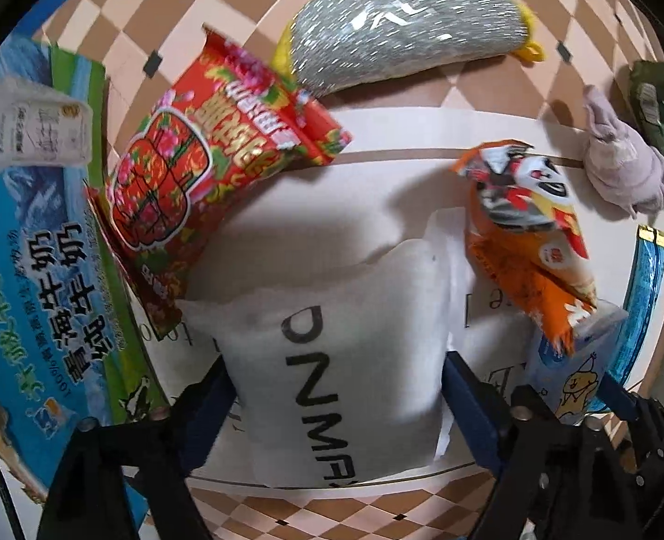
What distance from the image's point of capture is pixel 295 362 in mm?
89

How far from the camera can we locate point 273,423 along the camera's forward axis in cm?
9.6

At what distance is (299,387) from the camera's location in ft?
0.300

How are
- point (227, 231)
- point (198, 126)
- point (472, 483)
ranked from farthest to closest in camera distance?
1. point (472, 483)
2. point (227, 231)
3. point (198, 126)

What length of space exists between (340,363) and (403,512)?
198mm

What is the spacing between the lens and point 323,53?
0.071 meters

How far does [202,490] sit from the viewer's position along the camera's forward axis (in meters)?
0.164

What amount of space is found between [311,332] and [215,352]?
62 mm

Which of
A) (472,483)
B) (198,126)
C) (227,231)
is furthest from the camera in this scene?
(472,483)

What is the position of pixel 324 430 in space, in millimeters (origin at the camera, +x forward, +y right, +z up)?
(94, -3, -60)

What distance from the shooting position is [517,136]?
0.094 metres

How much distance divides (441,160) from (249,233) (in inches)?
3.19

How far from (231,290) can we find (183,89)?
3.24 inches

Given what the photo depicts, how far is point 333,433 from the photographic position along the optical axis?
94 mm

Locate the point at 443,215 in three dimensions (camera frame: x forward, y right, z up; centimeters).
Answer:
(10.3, 4.3, 2.1)

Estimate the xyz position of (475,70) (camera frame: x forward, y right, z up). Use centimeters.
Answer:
(8.7, 6.0, 8.5)

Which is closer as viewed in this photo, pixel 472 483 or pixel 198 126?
pixel 198 126

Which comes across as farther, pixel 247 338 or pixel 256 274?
pixel 256 274

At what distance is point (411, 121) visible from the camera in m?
0.095

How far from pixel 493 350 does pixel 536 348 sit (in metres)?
0.025

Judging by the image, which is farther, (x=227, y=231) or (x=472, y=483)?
(x=472, y=483)

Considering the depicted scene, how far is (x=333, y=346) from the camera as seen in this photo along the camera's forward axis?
0.089 metres

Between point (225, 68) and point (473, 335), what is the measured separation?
0.487ft
